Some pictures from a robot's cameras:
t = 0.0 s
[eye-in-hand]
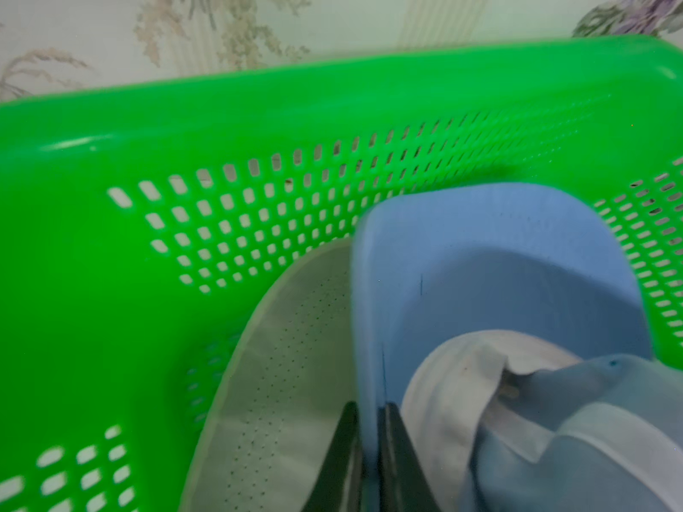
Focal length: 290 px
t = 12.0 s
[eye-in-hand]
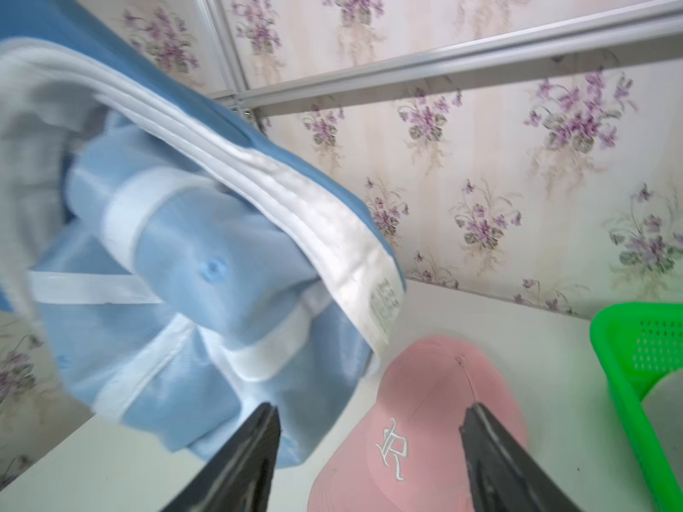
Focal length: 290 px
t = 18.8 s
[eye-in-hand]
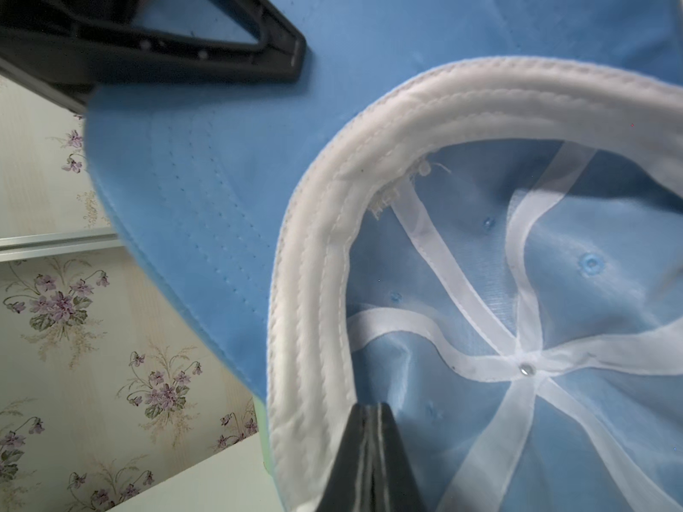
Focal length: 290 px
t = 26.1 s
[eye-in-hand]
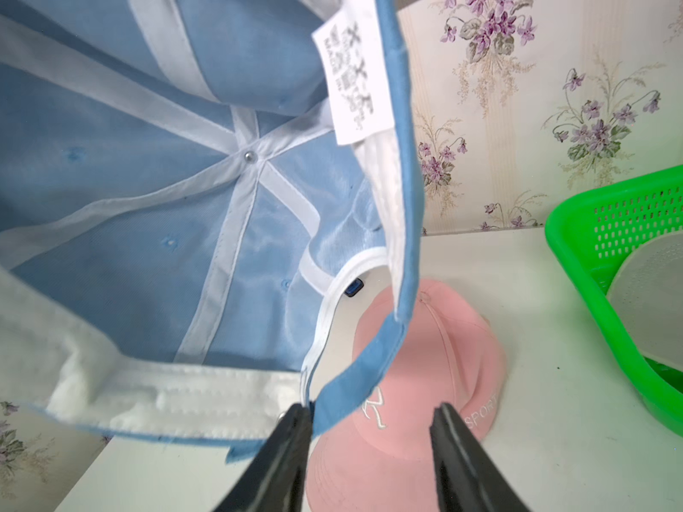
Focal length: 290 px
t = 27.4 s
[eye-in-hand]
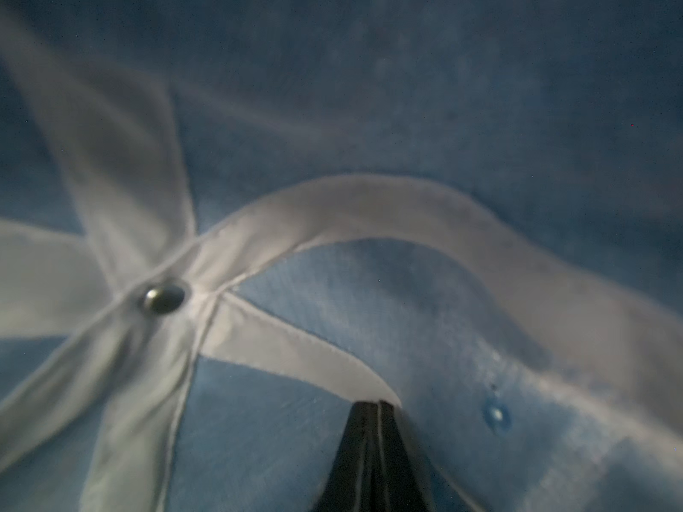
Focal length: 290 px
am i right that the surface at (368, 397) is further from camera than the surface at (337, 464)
yes
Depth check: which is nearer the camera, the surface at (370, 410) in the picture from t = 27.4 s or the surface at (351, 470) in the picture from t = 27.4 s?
surface at (351, 470) in the picture from t = 27.4 s
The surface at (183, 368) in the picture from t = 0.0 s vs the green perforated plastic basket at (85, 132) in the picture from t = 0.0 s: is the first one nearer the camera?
no
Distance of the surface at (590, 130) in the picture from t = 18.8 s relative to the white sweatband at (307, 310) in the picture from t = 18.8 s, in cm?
10.9
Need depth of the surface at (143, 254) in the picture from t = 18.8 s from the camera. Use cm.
9.6
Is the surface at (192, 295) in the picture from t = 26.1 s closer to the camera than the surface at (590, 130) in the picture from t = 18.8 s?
no
